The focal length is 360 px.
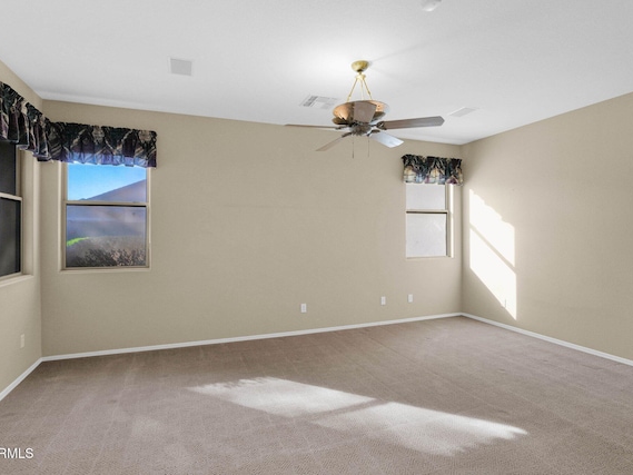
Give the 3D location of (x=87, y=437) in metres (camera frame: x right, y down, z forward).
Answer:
(-1.52, 1.33, 2.38)

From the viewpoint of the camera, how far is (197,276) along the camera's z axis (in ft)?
14.3

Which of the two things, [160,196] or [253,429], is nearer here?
[253,429]

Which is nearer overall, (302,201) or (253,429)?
(253,429)

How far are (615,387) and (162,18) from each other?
4692 millimetres

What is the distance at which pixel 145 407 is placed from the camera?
2.80 meters

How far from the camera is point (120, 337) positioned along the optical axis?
405 cm

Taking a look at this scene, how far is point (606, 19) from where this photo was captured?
2486mm

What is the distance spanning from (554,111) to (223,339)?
485 cm

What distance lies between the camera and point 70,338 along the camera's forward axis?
387 cm

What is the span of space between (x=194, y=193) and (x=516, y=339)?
14.5 feet

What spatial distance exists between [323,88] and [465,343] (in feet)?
11.2

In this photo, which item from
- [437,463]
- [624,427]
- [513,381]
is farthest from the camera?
[513,381]

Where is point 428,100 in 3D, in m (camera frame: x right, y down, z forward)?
(1.23, -1.50, 3.99)

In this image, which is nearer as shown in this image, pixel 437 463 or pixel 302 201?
pixel 437 463

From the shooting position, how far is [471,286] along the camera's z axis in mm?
5785

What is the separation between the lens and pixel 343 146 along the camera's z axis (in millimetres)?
5079

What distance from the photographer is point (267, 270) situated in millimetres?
4691

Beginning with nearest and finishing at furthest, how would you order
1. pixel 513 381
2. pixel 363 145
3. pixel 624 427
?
1. pixel 624 427
2. pixel 513 381
3. pixel 363 145

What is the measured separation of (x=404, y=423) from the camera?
8.60ft

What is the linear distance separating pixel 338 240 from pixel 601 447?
3376 millimetres

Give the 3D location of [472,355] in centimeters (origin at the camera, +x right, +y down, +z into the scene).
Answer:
(172, 131, 405)

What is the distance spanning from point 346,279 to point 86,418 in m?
3.35
